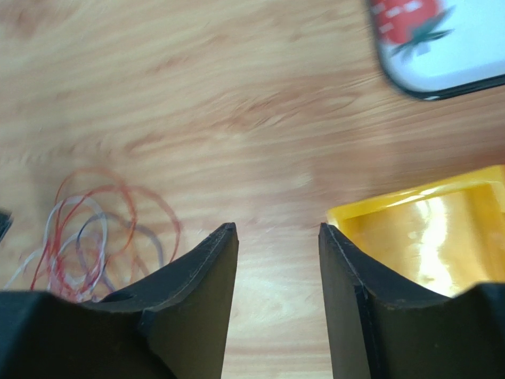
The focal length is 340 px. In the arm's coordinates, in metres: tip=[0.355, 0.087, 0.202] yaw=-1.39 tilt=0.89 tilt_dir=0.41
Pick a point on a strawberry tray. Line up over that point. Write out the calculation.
Strawberry tray: at (461, 47)
Going straight down, the gripper lands at: (334, 203)
Gap right in the picture ≈ 0.109 m
Gap up in the picture ≈ 0.134 m
Picture right, in the arm's axes = (cos(yaw), sin(yaw)) = (cos(-1.39), sin(-1.39)) = (0.180, -0.984)
Picture up, in the arm's axes = (-sin(yaw), cos(yaw)) = (0.984, 0.180)
Move = gap right * picture right + gap up * picture up = 0.109 * (0.180, -0.984) + 0.134 * (0.984, 0.180) = (0.151, -0.083) m
New position = tip + move = (0.355, 0.087) + (0.151, -0.083) = (0.506, 0.004) m
Length of the move = sqrt(0.151^2 + (-0.083)^2) = 0.172 m
Lined up before the move (within 0.02 m)? 0.172 >= 0.02, so no
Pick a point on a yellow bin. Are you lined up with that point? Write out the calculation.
Yellow bin: at (442, 230)
Going straight down, the gripper lands at: (334, 203)
Gap right in the picture ≈ 0.096 m
Gap up in the picture ≈ -0.023 m
Picture right, in the arm's axes = (cos(yaw), sin(yaw)) = (cos(-1.39), sin(-1.39)) = (0.180, -0.984)
Picture up, in the arm's axes = (-sin(yaw), cos(yaw)) = (0.984, 0.180)
Move = gap right * picture right + gap up * picture up = 0.096 * (0.180, -0.984) + (-0.023) * (0.984, 0.180) = (-0.005, -0.099) m
New position = tip + move = (0.355, 0.087) + (-0.005, -0.099) = (0.350, -0.012) m
Length of the move = sqrt((-0.005)^2 + (-0.099)^2) = 0.099 m
Lined up (within 0.02 m)? 0.099 >= 0.02, so no
